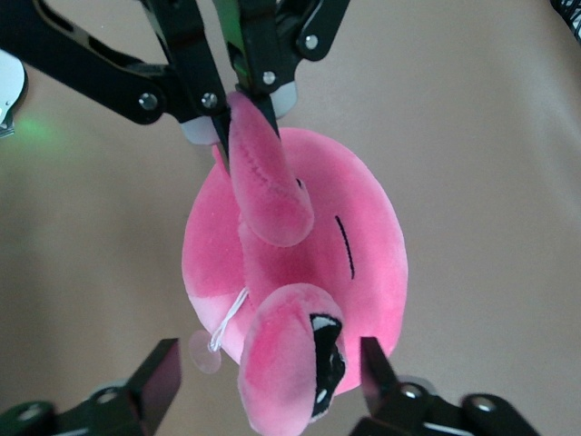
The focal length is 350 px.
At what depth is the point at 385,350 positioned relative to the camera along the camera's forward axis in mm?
196

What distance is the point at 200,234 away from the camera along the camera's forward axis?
214 millimetres

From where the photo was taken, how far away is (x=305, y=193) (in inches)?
6.00

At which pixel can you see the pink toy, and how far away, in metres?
(363, 236), 0.189 metres

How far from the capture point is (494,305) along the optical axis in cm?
50.5

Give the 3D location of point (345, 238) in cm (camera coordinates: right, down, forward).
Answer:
(2.8, 1.0, 18.5)

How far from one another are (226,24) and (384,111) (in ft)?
1.633

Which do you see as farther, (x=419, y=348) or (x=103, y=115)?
(x=103, y=115)

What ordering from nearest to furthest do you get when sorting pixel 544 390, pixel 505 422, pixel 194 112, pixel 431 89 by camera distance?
pixel 505 422 < pixel 194 112 < pixel 544 390 < pixel 431 89

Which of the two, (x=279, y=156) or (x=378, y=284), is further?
(x=378, y=284)

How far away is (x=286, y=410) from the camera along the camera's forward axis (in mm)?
129

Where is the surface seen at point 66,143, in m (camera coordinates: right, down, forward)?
(-0.431, -0.144, 0.664)

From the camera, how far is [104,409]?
10.2 centimetres

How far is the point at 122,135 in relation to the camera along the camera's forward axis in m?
0.648

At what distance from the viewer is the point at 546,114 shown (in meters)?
0.536

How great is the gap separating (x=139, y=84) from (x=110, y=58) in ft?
0.036

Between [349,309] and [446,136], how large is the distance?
0.467 metres

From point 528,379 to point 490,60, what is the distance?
1.595ft
